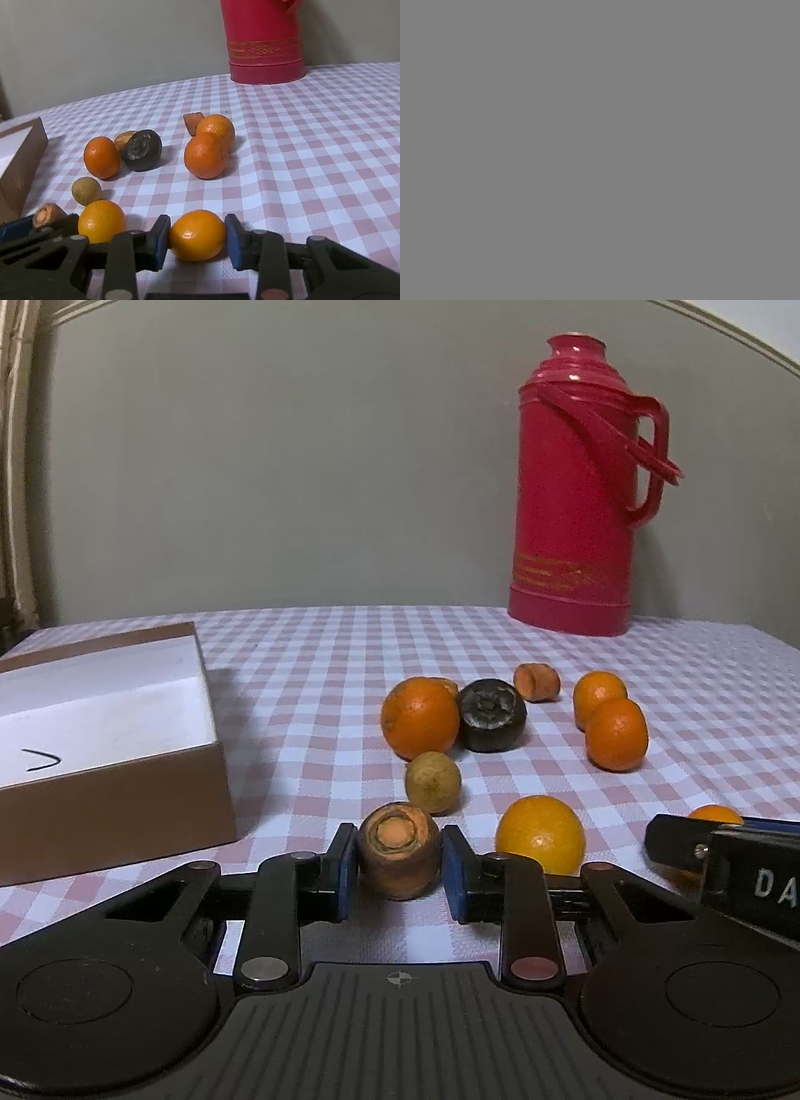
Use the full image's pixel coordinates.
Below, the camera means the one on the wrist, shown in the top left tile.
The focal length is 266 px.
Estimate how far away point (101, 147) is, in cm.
23.5
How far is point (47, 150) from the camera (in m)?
0.35
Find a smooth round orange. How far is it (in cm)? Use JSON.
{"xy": [197, 239], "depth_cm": 12.4}
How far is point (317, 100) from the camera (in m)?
0.34
